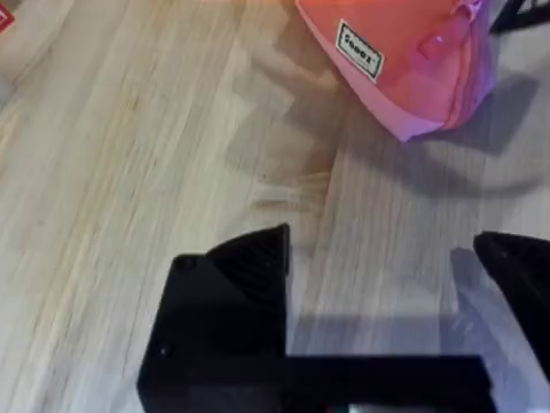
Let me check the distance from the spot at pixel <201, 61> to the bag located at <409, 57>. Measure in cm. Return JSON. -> {"answer_cm": 15.4}
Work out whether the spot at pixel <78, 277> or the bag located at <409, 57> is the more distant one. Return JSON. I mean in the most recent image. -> {"answer": "spot at pixel <78, 277>"}
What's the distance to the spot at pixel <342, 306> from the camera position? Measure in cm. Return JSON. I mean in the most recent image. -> {"answer_cm": 23.9}
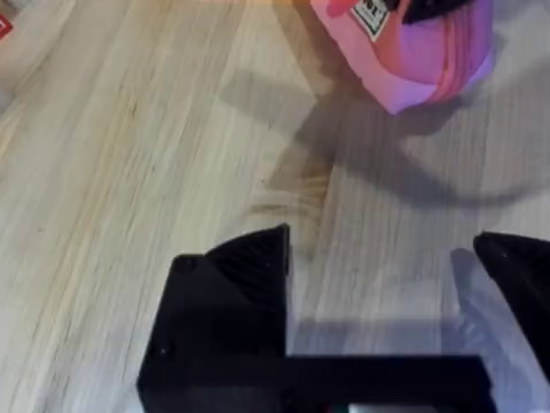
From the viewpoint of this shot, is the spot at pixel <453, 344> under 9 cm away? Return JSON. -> {"answer": false}
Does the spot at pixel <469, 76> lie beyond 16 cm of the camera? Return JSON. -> {"answer": true}
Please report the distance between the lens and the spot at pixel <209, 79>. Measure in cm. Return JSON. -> {"answer_cm": 30.1}
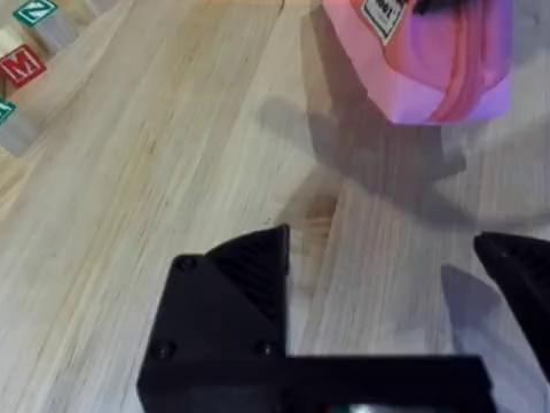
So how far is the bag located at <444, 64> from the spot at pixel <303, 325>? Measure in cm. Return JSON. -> {"answer_cm": 16.3}
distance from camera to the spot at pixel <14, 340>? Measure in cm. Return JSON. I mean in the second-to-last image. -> {"answer_cm": 25.8}
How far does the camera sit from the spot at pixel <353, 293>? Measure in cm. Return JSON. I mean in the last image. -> {"answer_cm": 25.8}
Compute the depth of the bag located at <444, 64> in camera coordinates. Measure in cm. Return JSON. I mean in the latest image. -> {"answer_cm": 19.6}
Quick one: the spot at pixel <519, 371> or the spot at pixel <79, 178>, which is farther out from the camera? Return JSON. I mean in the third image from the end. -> {"answer": "spot at pixel <79, 178>"}
